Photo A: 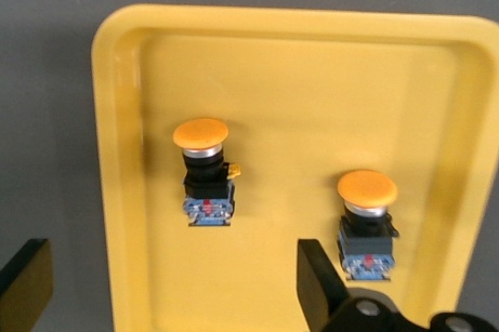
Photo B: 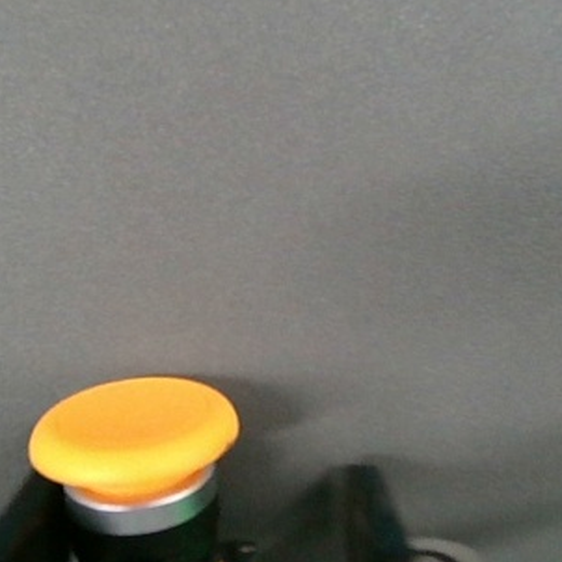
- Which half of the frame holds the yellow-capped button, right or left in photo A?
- right
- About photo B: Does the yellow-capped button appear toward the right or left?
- left
